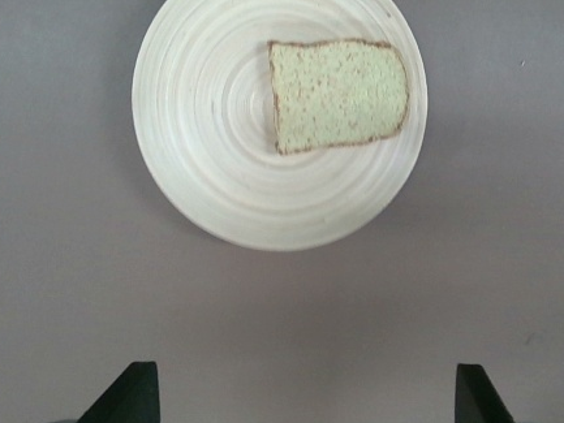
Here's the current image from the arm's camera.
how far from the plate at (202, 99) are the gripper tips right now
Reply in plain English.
0.411 m.
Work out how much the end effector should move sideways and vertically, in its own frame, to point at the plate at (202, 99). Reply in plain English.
The in-plane displacement from the gripper axis to the plate at (202, 99) amounts to 0.130 m to the left and 0.137 m up.
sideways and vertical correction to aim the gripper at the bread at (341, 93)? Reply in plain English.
Just 0.013 m to the right and 0.145 m up.
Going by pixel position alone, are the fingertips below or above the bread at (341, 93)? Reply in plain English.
The fingertips appear below the bread at (341, 93) in the image.
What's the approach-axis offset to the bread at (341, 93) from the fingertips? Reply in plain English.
About 0.378 m, forward only.
